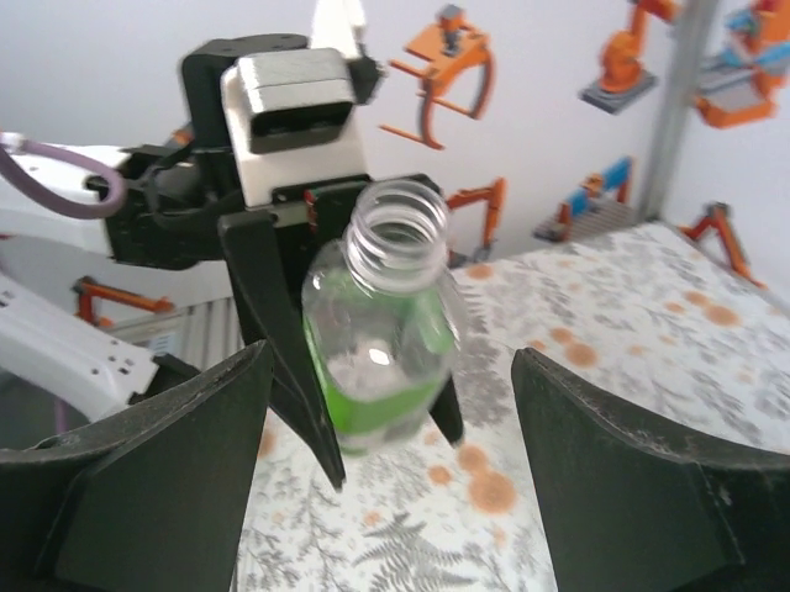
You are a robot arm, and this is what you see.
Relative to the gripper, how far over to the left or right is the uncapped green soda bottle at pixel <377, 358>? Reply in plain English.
The TCP must translate sideways to align with the uncapped green soda bottle at pixel <377, 358>, by 0.2 inches to the left.
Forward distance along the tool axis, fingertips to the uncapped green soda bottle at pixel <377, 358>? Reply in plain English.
The axial distance from the jaws to the uncapped green soda bottle at pixel <377, 358> is 0.4 inches.
